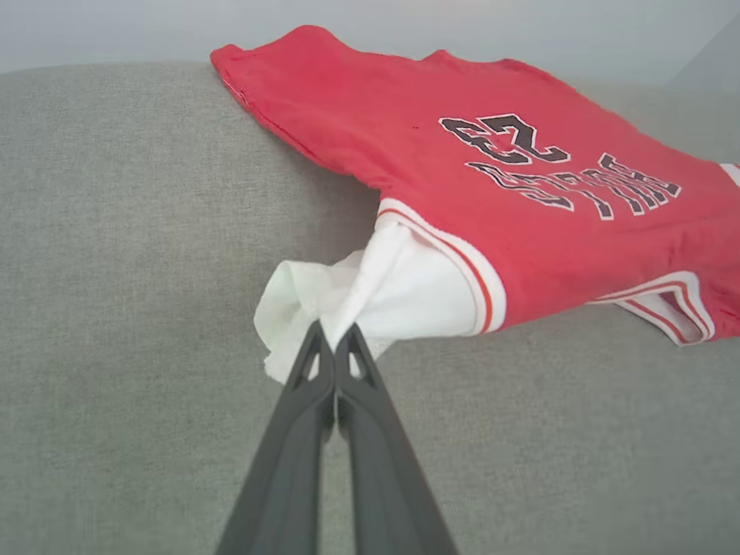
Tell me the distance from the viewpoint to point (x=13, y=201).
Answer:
0.235 metres
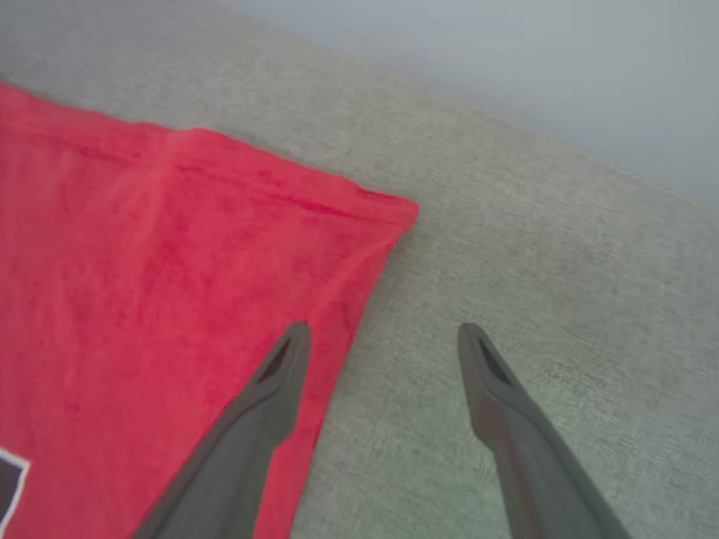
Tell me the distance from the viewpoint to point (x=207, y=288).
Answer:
0.175 metres
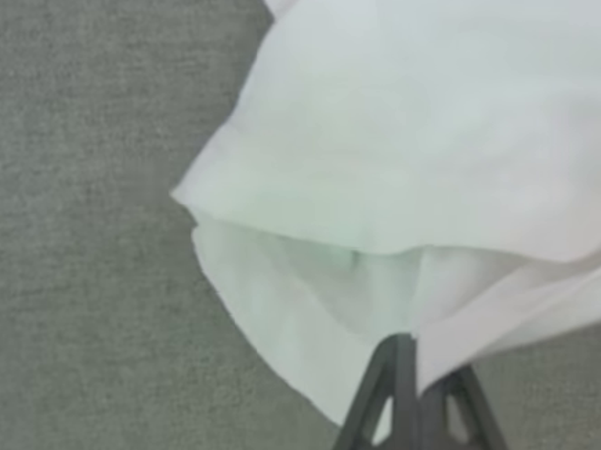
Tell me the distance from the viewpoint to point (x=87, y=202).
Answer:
0.158 metres
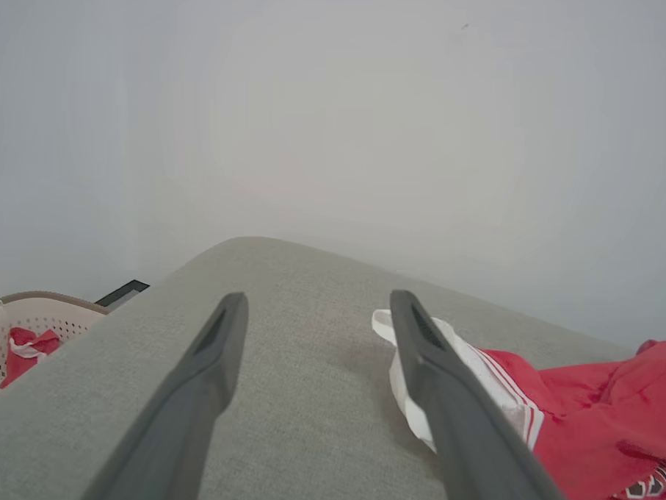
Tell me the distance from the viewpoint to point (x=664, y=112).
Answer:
0.491 metres
